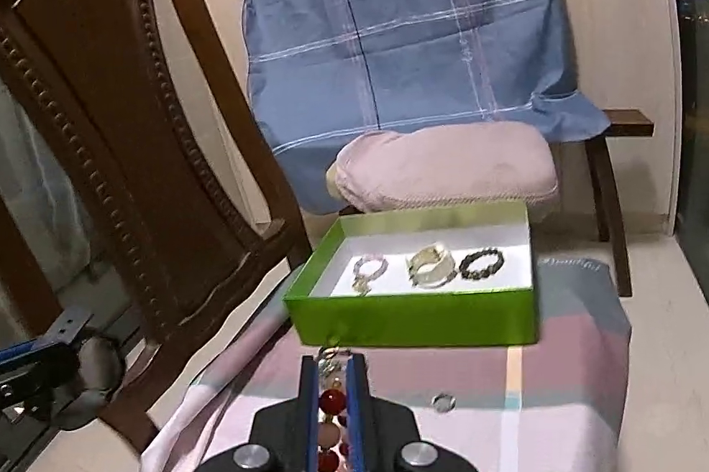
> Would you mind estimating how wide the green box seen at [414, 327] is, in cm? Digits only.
30.4
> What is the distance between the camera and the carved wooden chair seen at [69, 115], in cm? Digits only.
35.9
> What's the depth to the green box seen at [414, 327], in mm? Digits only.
457
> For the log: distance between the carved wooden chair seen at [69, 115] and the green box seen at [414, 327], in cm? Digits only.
41.4
